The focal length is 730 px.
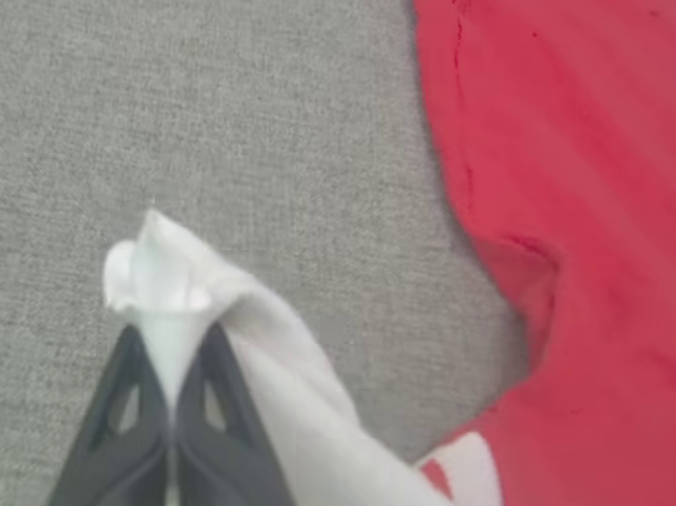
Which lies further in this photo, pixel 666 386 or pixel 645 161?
pixel 645 161

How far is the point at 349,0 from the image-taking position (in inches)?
9.57

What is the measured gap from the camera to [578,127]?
222 millimetres

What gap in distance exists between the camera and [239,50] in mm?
206

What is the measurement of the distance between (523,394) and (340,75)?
108mm

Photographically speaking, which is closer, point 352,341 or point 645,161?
point 352,341

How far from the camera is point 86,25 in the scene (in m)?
0.19

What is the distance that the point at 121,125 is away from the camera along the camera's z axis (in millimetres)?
172

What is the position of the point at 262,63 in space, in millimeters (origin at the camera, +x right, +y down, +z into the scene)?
(-22, -53, 204)

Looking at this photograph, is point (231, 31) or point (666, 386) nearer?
point (666, 386)

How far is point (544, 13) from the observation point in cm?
25.9

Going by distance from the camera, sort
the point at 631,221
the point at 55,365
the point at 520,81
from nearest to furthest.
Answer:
the point at 55,365
the point at 631,221
the point at 520,81

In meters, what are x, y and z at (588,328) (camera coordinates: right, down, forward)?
(0.052, 0.016, 0.163)

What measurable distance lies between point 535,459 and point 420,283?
4.6 centimetres

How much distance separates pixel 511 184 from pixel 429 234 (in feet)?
0.10

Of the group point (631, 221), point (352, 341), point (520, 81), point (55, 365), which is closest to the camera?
point (55, 365)

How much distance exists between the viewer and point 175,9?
211 millimetres

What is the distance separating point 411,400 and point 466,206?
2.15 inches

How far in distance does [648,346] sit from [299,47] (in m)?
0.12

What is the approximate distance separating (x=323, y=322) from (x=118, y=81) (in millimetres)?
86

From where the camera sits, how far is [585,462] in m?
0.14

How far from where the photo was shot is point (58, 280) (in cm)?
13.9

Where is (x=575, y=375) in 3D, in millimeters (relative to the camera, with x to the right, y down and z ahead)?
(47, 25, 154)
